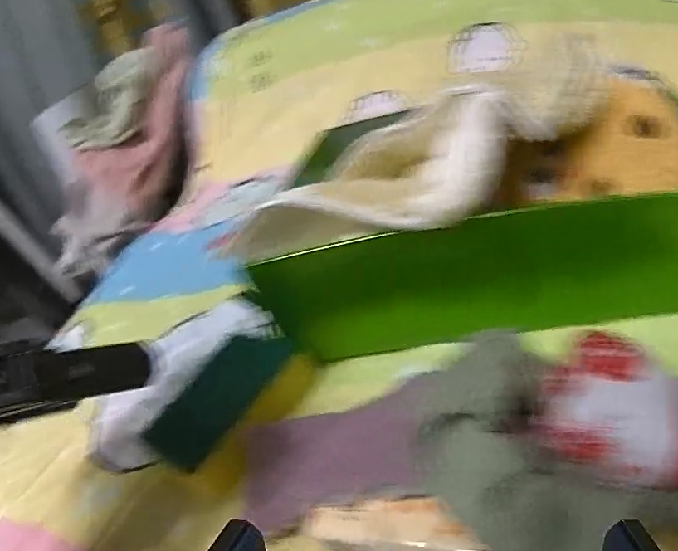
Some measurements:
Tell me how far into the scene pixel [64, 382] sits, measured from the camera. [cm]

The camera is 15.7 cm from pixel [64, 382].

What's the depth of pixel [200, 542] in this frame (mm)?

I'd estimate 217 mm.

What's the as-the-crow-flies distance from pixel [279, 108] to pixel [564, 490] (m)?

Somewhere around 0.577 m.

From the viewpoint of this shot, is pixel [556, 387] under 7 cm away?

Nope

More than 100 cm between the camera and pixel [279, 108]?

Nope

